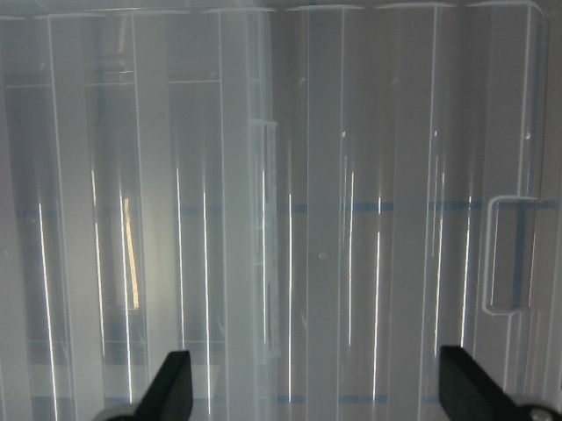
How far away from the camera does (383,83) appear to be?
0.454m

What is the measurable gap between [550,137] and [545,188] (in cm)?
5.7

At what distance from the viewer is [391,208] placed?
0.471 m

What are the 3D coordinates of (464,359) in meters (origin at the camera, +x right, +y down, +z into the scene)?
(0.058, 0.048, 0.131)

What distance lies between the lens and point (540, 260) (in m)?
0.474

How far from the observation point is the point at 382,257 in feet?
1.572

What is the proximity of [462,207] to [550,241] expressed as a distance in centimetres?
11.0

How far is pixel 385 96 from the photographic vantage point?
0.456 meters

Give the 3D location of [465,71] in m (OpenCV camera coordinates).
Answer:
(0.202, -0.154, 0.450)

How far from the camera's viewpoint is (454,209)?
46.9cm

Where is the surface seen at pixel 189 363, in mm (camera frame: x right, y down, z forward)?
(-33, 54, 143)

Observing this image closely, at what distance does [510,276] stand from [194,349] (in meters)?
0.374

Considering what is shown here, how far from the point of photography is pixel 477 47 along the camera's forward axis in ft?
1.464

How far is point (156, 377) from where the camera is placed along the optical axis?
0.126 metres

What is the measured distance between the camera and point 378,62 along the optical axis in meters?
0.451
